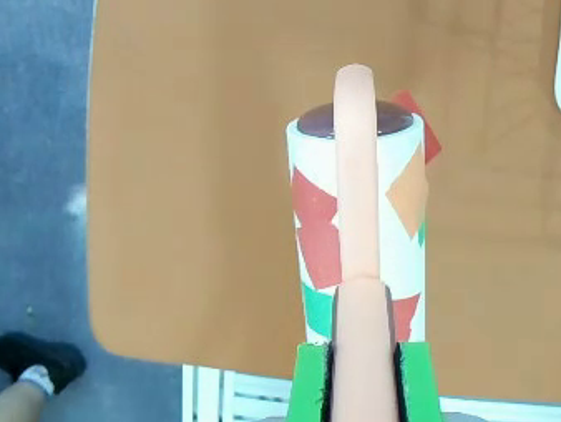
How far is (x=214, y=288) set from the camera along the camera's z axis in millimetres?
523

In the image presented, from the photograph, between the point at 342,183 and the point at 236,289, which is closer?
the point at 342,183

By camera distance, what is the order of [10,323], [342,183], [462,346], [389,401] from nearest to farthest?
[389,401] < [342,183] < [462,346] < [10,323]

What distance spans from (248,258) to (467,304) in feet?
0.629

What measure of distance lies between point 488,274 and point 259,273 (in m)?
0.195

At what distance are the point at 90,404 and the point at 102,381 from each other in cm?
9.5

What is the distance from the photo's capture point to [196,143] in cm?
49.9

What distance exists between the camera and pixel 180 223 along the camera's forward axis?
51.6 cm

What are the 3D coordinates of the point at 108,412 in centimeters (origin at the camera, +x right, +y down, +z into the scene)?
(-49.9, 56.5, 160.4)

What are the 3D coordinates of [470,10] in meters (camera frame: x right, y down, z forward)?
(0.147, -0.160, 0.442)

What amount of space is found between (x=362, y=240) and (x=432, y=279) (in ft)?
1.171

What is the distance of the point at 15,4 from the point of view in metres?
1.411

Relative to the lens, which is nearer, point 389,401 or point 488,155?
point 389,401

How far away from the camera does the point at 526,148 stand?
45.7cm

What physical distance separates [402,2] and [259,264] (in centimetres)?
24.7

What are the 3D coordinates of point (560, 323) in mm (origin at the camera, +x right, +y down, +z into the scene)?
(244, 99, 482)

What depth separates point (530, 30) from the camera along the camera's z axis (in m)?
0.437

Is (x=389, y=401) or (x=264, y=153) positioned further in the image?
(x=264, y=153)

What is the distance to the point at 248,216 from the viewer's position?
505 millimetres

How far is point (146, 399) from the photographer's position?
1575 millimetres

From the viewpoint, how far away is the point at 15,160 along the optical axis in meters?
1.492

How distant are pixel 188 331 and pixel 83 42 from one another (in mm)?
1088

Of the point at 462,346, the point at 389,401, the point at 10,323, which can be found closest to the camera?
the point at 389,401
